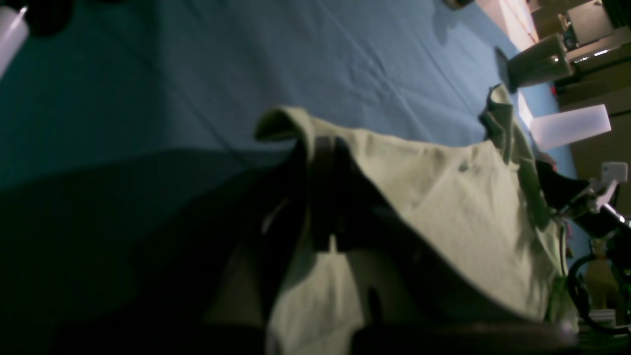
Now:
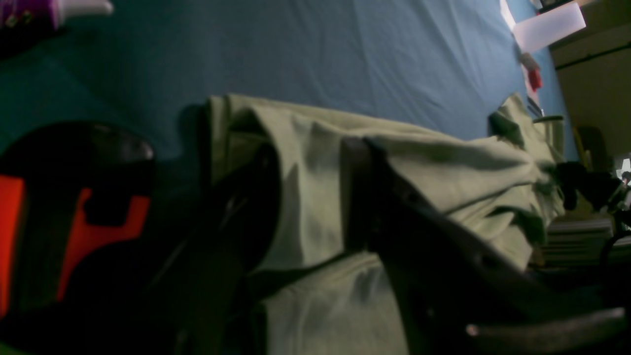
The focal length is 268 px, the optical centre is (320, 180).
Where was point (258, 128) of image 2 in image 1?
moved
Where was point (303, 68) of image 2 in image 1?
out of view
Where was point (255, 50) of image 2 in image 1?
out of view
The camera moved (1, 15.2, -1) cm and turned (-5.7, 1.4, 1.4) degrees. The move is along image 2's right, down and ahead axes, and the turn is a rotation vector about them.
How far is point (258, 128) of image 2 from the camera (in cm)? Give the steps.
Same point in image 1: it moved, so can't triangulate
Depth ≈ 10.9 cm
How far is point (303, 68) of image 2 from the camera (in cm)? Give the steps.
Same point in image 1: out of view, so can't triangulate
Depth ≈ 15.1 cm
